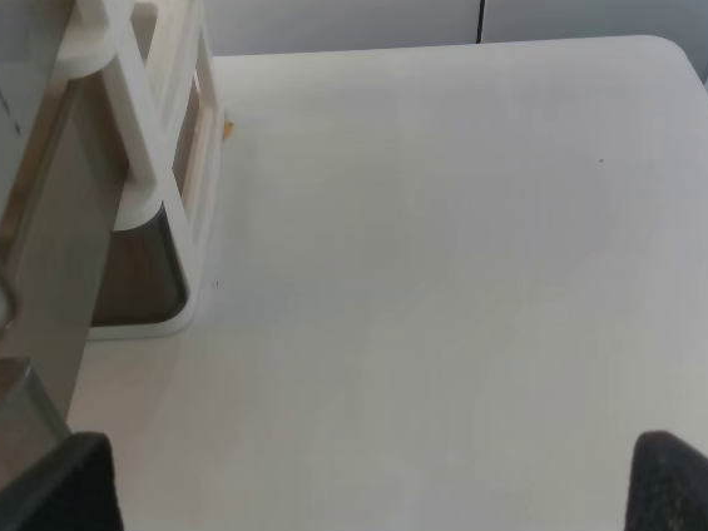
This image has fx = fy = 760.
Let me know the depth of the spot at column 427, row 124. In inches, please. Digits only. 22.8
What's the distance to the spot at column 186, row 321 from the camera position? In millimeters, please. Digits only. 460
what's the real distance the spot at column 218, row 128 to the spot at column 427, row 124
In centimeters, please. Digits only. 15.7
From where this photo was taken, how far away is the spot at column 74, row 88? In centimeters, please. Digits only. 34.2
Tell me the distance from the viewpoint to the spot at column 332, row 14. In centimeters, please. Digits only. 69.7
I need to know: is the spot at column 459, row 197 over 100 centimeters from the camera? no
